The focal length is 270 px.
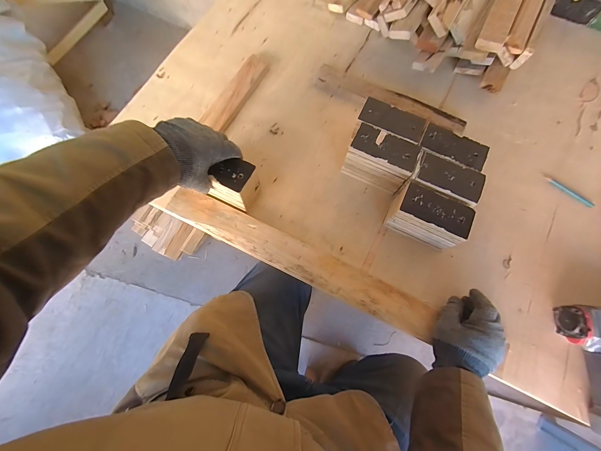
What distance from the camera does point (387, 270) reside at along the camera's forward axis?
0.498m

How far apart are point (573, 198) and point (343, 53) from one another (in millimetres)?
591

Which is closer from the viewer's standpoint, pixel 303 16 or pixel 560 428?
pixel 303 16

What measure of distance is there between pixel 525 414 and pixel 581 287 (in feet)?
2.505

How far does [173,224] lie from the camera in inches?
41.06

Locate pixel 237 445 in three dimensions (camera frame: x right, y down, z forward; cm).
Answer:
(-5.2, 18.1, 21.8)

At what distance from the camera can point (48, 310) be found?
1.023 meters

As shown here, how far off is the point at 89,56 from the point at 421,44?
1737mm

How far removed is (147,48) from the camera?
1.493m

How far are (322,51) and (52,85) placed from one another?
46.99 inches

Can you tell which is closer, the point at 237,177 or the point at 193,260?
the point at 237,177

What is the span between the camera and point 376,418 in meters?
0.480

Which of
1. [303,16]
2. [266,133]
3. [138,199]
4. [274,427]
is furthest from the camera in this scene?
[303,16]

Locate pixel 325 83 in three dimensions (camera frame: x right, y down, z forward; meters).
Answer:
(0.057, -0.325, 0.609)

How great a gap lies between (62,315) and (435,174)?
1.358m

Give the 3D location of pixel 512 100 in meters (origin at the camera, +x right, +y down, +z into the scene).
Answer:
(0.490, -0.290, 0.614)

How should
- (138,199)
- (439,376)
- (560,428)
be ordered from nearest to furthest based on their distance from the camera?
(138,199) → (439,376) → (560,428)

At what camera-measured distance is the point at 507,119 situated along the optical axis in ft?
1.974

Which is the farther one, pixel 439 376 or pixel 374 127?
pixel 374 127

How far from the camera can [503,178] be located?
55.4 centimetres

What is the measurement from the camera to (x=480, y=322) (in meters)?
0.399

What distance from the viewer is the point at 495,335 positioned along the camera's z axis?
38.4 centimetres

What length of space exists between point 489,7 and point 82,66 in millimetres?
1826
